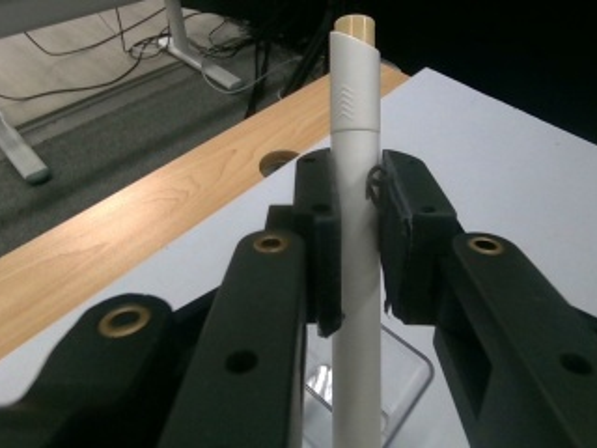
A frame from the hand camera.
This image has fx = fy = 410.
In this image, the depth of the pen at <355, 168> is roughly 10 centimetres.
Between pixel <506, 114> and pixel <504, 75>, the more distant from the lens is pixel <504, 75>.
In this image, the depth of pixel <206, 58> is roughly 172 centimetres.
